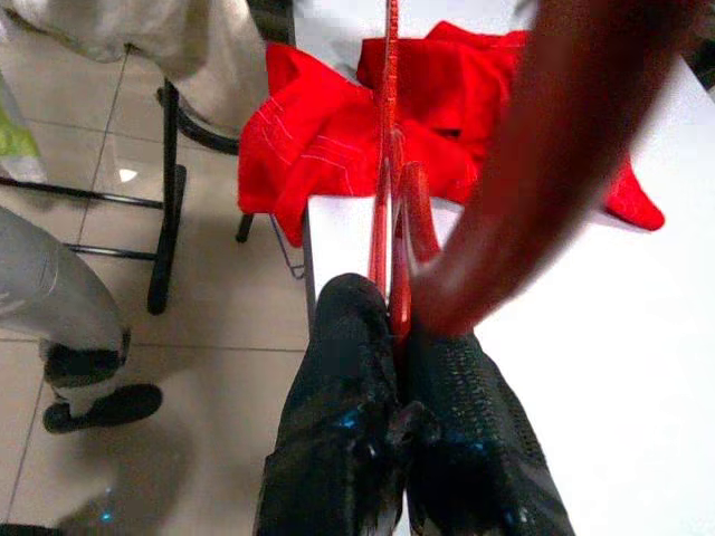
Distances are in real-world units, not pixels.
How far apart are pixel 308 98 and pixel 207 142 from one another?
2.958 feet

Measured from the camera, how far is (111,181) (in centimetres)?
104.4

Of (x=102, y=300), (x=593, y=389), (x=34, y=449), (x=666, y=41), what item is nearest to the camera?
(x=666, y=41)

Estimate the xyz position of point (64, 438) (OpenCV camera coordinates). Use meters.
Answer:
(-0.489, 0.292, 0.753)

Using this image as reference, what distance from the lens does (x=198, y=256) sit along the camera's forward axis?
3.219 ft

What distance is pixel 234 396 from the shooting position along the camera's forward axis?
858 mm

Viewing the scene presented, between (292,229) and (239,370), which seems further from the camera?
(239,370)

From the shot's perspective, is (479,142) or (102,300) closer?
(479,142)

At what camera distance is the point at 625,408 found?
0.309 m

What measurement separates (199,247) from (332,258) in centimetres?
77.0

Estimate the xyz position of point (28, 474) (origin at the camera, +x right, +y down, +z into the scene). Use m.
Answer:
(-0.522, 0.335, 0.718)

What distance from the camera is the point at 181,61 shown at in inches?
19.13

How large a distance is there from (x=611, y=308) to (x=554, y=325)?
68 millimetres

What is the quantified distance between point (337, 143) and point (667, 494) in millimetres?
313

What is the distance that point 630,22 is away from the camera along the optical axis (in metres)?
0.051

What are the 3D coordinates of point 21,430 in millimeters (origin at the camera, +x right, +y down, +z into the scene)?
(-554, 276, 746)

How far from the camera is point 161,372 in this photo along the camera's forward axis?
0.841 m

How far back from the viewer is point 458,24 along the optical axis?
0.500m

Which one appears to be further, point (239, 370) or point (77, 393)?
point (239, 370)

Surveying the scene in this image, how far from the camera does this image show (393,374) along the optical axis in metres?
0.066

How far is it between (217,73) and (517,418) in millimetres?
526

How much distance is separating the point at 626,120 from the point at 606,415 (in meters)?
0.303

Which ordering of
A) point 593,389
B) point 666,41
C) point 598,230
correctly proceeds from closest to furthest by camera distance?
point 666,41, point 593,389, point 598,230
